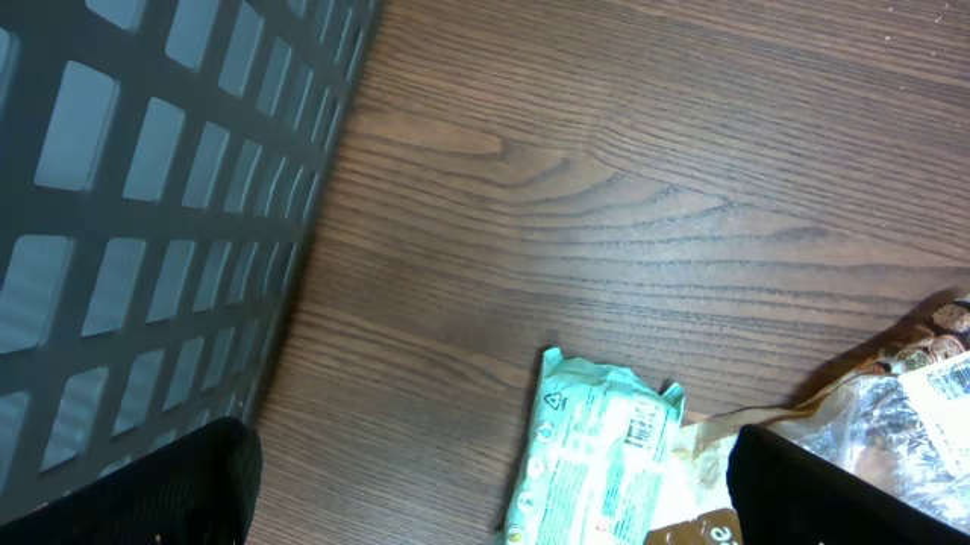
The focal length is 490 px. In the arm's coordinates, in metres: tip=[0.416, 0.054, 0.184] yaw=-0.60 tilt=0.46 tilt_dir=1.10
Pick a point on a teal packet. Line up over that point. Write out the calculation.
Teal packet: at (603, 426)
Where the gripper would land: (505, 333)
Offset right in the image ~ 0.052 m
Offset up in the image ~ -0.046 m
Image right, in the arm's axes = (cos(yaw), sin(yaw)) = (cos(-0.60), sin(-0.60)) = (0.825, -0.565)
Image up, in the arm's axes = (-sin(yaw), cos(yaw)) = (0.565, 0.825)
Move = offset right * image right + offset up * image up = 0.052 * (0.825, -0.565) + (-0.046) * (0.565, 0.825) = (0.017, -0.067) m
Target = tip + move = (0.416, 0.054) + (0.017, -0.067) = (0.433, -0.013) m
Distance to move = sqrt(0.017**2 + (-0.067)**2) = 0.069 m
Lined up before the move (within 0.02 m)? 0.069 >= 0.02, so no
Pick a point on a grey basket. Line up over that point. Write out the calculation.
Grey basket: at (176, 99)
Where the gripper would land: (505, 333)
Offset right in the image ~ -0.085 m
Offset up in the image ~ 0.079 m
Image right, in the arm's axes = (cos(yaw), sin(yaw)) = (cos(-0.60), sin(-0.60)) = (0.825, -0.565)
Image up, in the arm's axes = (-sin(yaw), cos(yaw)) = (0.565, 0.825)
Move = offset right * image right + offset up * image up = -0.085 * (0.825, -0.565) + 0.079 * (0.565, 0.825) = (-0.025, 0.113) m
Target = tip + move = (0.416, 0.054) + (-0.025, 0.113) = (0.391, 0.167) m
Distance to move = sqrt((-0.025)**2 + 0.113**2) = 0.116 m
Lined up before the move (within 0.02 m)? 0.116 >= 0.02, so no
